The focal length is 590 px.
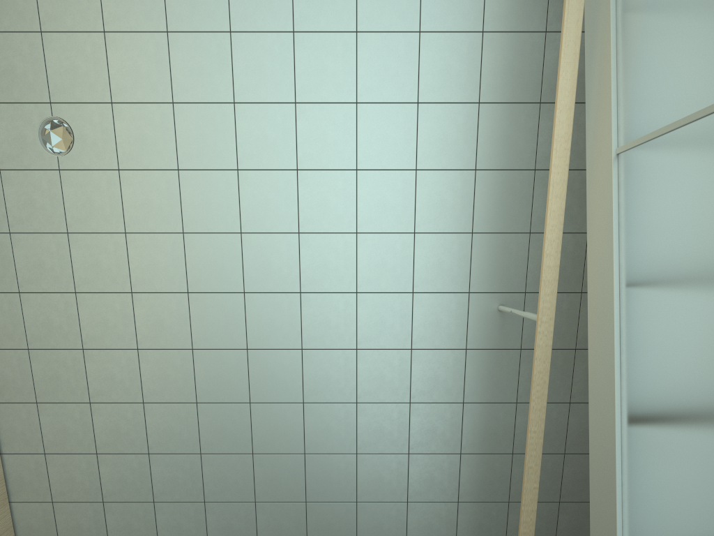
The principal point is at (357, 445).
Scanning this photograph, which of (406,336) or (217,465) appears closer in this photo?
(406,336)

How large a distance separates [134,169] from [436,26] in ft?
5.73

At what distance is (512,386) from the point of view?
356cm

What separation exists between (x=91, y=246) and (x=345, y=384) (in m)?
1.62

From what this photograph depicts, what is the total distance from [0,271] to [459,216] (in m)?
2.61

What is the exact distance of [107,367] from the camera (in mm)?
3523

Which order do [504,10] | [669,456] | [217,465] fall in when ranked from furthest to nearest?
[217,465], [504,10], [669,456]

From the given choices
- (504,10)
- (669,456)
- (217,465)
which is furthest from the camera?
(217,465)

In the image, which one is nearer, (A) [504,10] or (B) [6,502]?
(A) [504,10]

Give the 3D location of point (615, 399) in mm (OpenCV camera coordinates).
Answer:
(929, -165, 2130)

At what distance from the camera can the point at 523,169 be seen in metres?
3.21

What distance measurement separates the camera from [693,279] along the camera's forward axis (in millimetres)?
1668

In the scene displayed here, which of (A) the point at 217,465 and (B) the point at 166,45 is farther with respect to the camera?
(A) the point at 217,465

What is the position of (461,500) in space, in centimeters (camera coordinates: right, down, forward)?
(67, 35, 377)

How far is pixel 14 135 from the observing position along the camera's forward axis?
317cm

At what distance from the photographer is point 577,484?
3736mm

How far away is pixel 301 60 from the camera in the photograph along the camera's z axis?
10.1 feet

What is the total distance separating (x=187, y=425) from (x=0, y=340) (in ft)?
3.85

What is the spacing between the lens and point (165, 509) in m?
3.78

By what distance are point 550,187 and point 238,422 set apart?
214 cm

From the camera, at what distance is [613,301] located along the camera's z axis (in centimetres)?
214

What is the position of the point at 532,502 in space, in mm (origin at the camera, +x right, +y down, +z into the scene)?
(844, 272, 2851)

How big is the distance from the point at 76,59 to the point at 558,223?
8.53 feet
